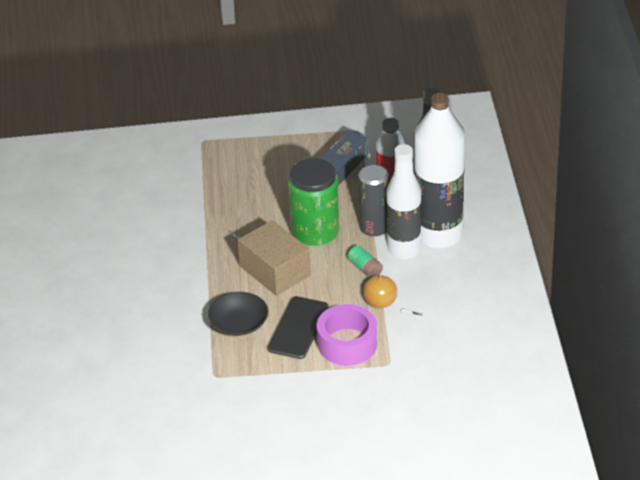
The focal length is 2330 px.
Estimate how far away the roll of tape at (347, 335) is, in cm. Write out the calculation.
True size ≈ 10.1 cm
Edge pixels: (317, 335), (376, 335)
Size in the image = 376 - 317 = 59 px
Depth = focal length × true size / size in the image = 2330 × 10.1 / 59 = 398.9 cm
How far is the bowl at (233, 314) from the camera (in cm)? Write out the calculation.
True size ≈ 10.3 cm
Edge pixels: (208, 314), (267, 314)
Size in the image = 267 - 208 = 59 px
Depth = focal length × true size / size in the image = 2330 × 10.3 / 59 = 406.8 cm
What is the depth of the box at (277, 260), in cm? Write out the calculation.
True size ≈ 12.8 cm
Edge pixels: (247, 235), (302, 280)
Size in the image = √((302 - 247)² + (280 - 235)²) = 71 px
Depth = focal length × true size / size in the image = 2330 × 12.8 / 71 = 420.1 cm
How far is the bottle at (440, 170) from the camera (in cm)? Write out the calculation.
True size ≈ 8.5 cm
Edge pixels: (415, 170), (463, 170)
Size in the image = 463 - 415 = 48 px
Depth = focal length × true size / size in the image = 2330 × 8.5 / 48 = 412.6 cm
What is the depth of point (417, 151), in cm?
409.8
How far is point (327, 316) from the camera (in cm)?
402.4
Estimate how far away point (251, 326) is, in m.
4.07
